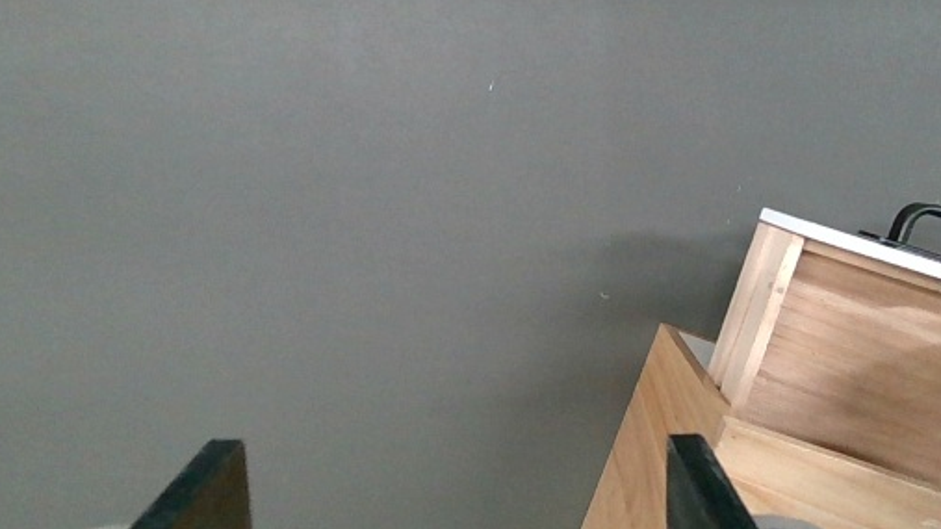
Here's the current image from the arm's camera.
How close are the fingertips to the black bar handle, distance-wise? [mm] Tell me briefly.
Measured at the fingertips, my distance to the black bar handle is 404 mm.

